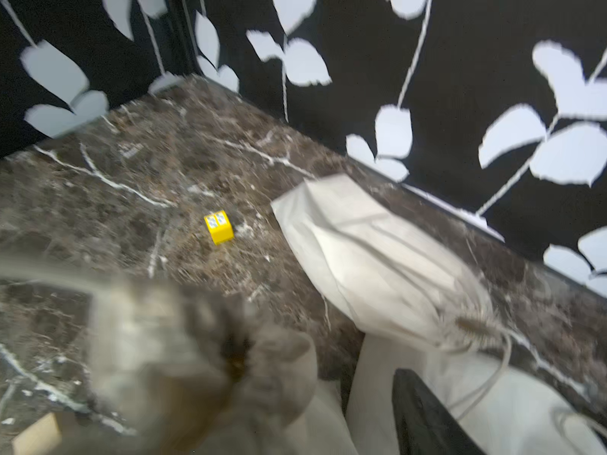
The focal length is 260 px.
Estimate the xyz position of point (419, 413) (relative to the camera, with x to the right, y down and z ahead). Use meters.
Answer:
(0.033, 0.049, 0.069)

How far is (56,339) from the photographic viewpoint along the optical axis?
0.982 feet

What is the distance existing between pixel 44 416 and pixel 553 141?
2.147 feet

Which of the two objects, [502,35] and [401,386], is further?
[502,35]

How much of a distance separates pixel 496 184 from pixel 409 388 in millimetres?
440

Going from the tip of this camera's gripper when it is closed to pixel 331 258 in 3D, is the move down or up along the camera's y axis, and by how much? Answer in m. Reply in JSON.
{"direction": "up", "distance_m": 0.024}

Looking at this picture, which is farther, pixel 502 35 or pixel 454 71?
pixel 454 71

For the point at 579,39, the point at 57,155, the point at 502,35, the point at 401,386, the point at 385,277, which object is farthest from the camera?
the point at 57,155

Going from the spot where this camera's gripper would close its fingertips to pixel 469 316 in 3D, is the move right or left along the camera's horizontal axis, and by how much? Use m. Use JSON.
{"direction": "right", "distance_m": 0.120}

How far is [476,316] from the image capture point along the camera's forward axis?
0.598 feet

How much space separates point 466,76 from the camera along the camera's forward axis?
344 mm

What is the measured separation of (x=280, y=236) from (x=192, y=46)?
21.22 inches

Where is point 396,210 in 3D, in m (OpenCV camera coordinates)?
(0.164, -0.027, 0.439)

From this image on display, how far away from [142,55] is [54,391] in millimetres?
612

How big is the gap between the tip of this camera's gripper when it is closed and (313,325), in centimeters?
23.7

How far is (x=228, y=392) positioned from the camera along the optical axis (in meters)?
0.087

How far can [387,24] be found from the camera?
1.202ft

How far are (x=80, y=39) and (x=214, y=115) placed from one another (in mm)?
253

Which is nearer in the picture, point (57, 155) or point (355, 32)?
point (355, 32)

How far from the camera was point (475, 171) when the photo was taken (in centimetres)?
40.8

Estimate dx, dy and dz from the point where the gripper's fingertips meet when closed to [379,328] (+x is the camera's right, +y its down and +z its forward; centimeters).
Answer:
(6.8, 3.7, 14.4)

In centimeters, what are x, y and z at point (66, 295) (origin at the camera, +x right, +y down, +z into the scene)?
(-29.4, 7.9, 32.8)

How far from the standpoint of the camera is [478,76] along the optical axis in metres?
0.336

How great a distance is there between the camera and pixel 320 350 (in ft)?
1.004

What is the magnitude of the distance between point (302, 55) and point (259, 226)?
31.0cm

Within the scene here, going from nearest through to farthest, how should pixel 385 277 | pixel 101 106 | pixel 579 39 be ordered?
pixel 385 277 → pixel 579 39 → pixel 101 106

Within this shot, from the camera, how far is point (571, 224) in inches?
14.31
